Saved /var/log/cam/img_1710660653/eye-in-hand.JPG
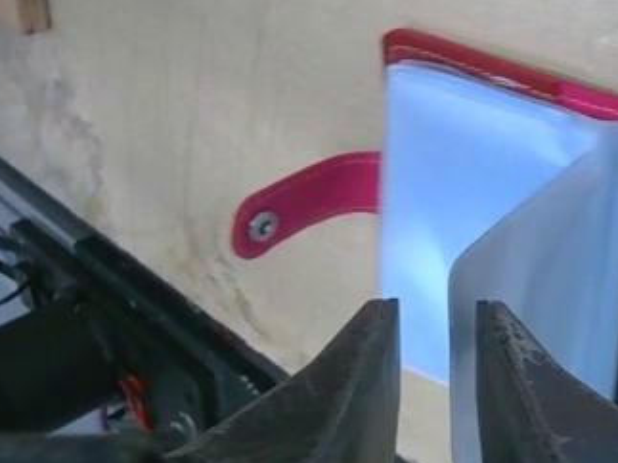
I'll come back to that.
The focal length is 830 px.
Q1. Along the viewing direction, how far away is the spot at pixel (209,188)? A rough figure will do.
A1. The spot at pixel (209,188) sits 345 mm from the camera.

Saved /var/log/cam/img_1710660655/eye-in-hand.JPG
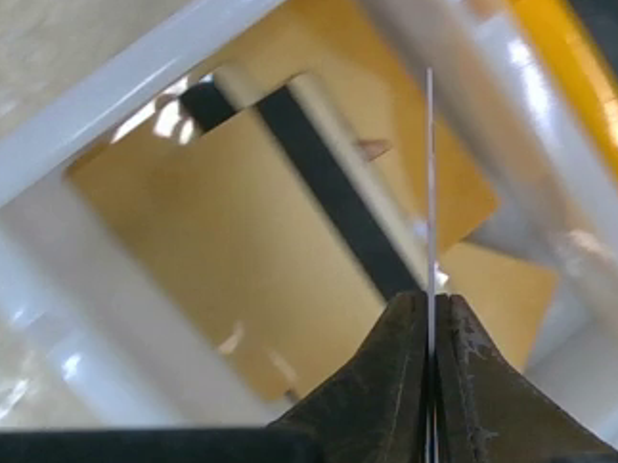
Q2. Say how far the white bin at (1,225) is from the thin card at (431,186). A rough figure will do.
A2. The real-world distance between the white bin at (1,225) and the thin card at (431,186) is approximately 110 mm.

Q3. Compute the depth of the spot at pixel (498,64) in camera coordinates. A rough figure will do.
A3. The spot at pixel (498,64) is at a depth of 174 mm.

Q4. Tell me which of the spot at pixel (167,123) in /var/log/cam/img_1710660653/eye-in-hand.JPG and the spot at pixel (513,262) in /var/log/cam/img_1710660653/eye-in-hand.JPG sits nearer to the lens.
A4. Of the spot at pixel (167,123) in /var/log/cam/img_1710660653/eye-in-hand.JPG and the spot at pixel (513,262) in /var/log/cam/img_1710660653/eye-in-hand.JPG, the one in front from the camera's view is the spot at pixel (513,262) in /var/log/cam/img_1710660653/eye-in-hand.JPG.

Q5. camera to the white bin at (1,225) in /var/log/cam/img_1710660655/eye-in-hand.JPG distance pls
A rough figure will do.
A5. The white bin at (1,225) in /var/log/cam/img_1710660655/eye-in-hand.JPG is at a depth of 175 mm.

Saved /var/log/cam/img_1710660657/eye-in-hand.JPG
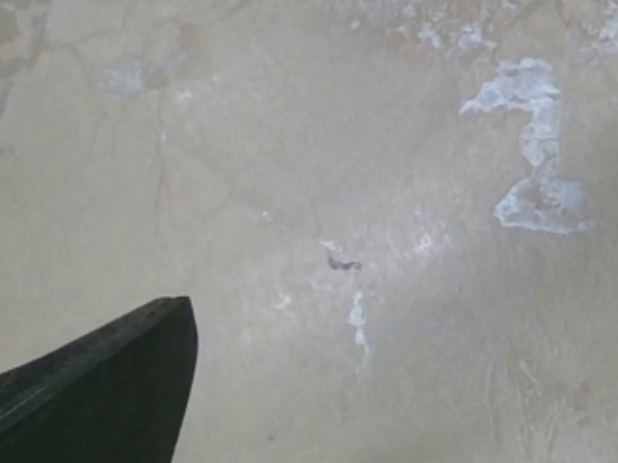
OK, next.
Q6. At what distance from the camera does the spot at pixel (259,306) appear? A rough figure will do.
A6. The spot at pixel (259,306) has a depth from the camera of 322 mm.

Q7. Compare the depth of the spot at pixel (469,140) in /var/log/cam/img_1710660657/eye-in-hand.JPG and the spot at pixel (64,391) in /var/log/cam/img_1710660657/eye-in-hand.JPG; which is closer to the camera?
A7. Comparing how far the spot at pixel (469,140) in /var/log/cam/img_1710660657/eye-in-hand.JPG and the spot at pixel (64,391) in /var/log/cam/img_1710660657/eye-in-hand.JPG are from the camera, the nearer is the spot at pixel (64,391) in /var/log/cam/img_1710660657/eye-in-hand.JPG.

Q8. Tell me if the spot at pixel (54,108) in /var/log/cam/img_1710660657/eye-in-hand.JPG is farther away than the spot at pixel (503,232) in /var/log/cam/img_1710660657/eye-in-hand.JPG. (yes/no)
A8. yes

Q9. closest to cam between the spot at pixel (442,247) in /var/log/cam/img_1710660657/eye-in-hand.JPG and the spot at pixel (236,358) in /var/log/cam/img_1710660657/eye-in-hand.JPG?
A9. In the comparison between the spot at pixel (442,247) in /var/log/cam/img_1710660657/eye-in-hand.JPG and the spot at pixel (236,358) in /var/log/cam/img_1710660657/eye-in-hand.JPG, the closer to the camera is the spot at pixel (442,247) in /var/log/cam/img_1710660657/eye-in-hand.JPG.

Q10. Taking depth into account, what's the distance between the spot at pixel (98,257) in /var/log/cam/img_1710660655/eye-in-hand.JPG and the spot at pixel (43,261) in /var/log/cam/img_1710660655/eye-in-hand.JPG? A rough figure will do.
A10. The distance from the spot at pixel (98,257) in /var/log/cam/img_1710660655/eye-in-hand.JPG to the spot at pixel (43,261) in /var/log/cam/img_1710660655/eye-in-hand.JPG is 38 mm.

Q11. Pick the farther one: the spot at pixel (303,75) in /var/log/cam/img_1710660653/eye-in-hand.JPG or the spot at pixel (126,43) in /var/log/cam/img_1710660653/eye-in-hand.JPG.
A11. Between the spot at pixel (303,75) in /var/log/cam/img_1710660653/eye-in-hand.JPG and the spot at pixel (126,43) in /var/log/cam/img_1710660653/eye-in-hand.JPG, the more distant from the lens is the spot at pixel (126,43) in /var/log/cam/img_1710660653/eye-in-hand.JPG.

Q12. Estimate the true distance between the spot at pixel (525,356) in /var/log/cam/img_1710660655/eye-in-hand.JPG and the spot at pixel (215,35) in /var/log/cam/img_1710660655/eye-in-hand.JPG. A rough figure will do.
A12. Measured in 3D, the distance from the spot at pixel (525,356) in /var/log/cam/img_1710660655/eye-in-hand.JPG to the spot at pixel (215,35) in /var/log/cam/img_1710660655/eye-in-hand.JPG is 152 mm.

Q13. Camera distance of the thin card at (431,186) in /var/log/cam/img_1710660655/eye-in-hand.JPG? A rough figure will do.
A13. The thin card at (431,186) in /var/log/cam/img_1710660655/eye-in-hand.JPG is at a depth of 230 mm.

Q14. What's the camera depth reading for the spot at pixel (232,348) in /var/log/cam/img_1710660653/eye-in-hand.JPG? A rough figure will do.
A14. From the lens, the spot at pixel (232,348) in /var/log/cam/img_1710660653/eye-in-hand.JPG is about 390 mm away.

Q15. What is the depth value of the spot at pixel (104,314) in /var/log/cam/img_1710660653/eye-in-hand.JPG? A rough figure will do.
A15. From the lens, the spot at pixel (104,314) in /var/log/cam/img_1710660653/eye-in-hand.JPG is about 455 mm away.

